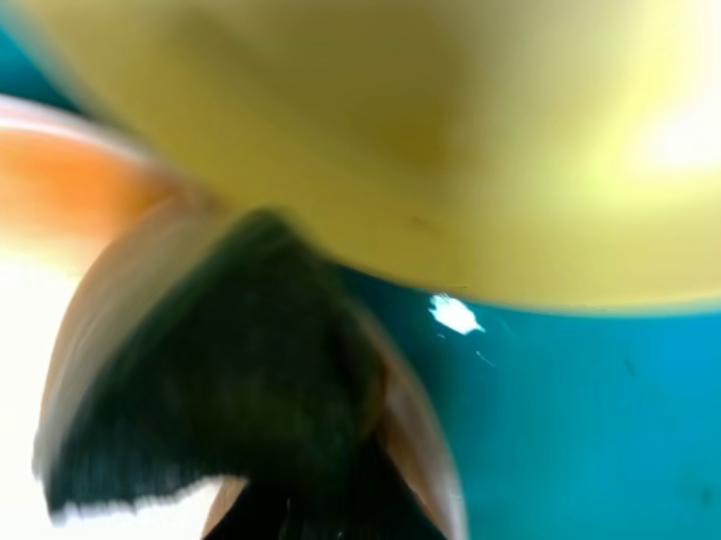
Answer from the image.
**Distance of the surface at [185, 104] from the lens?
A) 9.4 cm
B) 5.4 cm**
A

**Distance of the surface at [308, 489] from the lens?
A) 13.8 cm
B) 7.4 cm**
B

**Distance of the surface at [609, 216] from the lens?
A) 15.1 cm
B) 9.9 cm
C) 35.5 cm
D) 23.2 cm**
B

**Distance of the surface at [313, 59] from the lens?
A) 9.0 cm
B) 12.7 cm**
A

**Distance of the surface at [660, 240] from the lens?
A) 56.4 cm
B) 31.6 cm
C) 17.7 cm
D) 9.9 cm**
D

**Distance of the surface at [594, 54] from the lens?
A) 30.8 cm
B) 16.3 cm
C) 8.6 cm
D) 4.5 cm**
C

